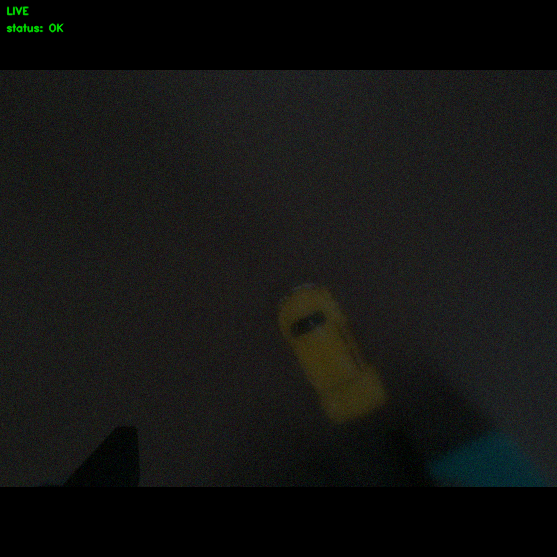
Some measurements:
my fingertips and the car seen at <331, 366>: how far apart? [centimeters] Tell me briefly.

My estimate: 13.2cm.

